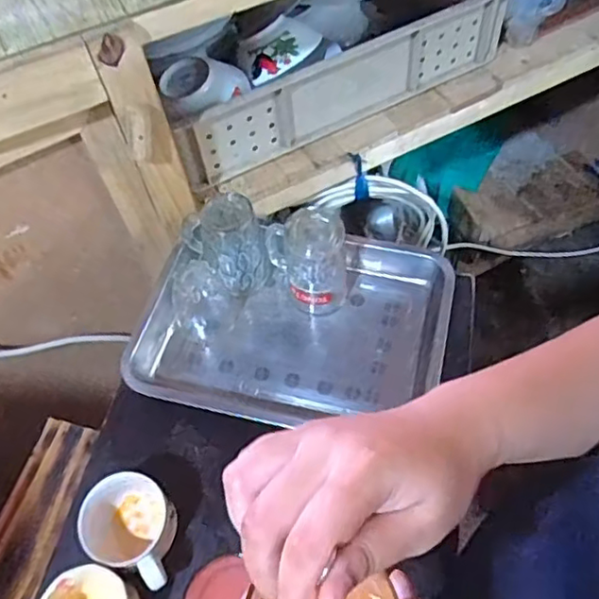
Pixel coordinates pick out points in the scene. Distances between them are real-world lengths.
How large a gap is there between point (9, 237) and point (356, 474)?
0.67m

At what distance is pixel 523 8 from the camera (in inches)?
40.79

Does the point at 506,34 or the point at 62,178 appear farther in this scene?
the point at 506,34

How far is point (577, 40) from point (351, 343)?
72.7 centimetres

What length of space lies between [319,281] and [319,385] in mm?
117

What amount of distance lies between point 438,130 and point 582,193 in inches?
25.82

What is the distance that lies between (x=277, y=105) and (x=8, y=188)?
0.37m

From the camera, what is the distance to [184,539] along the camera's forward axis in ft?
2.07

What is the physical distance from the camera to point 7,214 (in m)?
0.75

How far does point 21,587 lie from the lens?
0.73 meters

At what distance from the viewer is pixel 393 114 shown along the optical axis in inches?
37.66

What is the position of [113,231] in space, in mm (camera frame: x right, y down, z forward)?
(-256, -95, 849)

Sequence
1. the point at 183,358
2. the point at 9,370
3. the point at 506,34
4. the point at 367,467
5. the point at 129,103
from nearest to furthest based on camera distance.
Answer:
1. the point at 367,467
2. the point at 129,103
3. the point at 183,358
4. the point at 9,370
5. the point at 506,34

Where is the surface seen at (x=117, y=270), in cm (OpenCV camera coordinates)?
(-26.7, -4.3, 90.9)

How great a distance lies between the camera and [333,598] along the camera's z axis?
0.750 ft

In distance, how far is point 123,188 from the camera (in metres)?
0.79

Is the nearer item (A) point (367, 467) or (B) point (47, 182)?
(A) point (367, 467)

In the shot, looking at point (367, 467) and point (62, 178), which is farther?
point (62, 178)

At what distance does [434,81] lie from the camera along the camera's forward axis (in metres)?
0.98

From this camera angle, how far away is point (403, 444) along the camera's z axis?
26.7 centimetres

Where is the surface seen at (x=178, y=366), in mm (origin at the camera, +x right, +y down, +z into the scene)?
(-142, 77, 729)

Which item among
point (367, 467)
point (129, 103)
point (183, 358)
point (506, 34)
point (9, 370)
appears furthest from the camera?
point (506, 34)

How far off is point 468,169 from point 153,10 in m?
1.10
